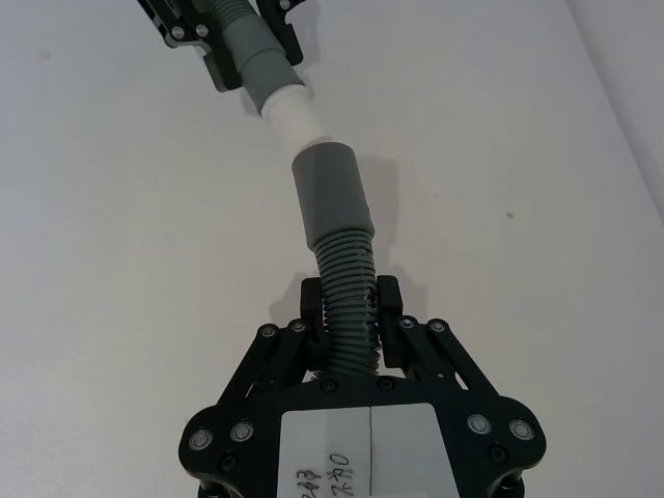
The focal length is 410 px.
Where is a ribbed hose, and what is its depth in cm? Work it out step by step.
Pixel: (344, 254)
Edges: (324, 305), (375, 301)
Size in pixels = sqrt((375 - 324)**2 + (305 - 301)**2) = 51 px
True size ~ 2.0 cm
Distance = focal length * true size / size in pixels = 410 * 2.0 / 51 = 16.1 cm
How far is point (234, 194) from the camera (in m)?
0.258
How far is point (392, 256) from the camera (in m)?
0.260
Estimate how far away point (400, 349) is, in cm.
14.9
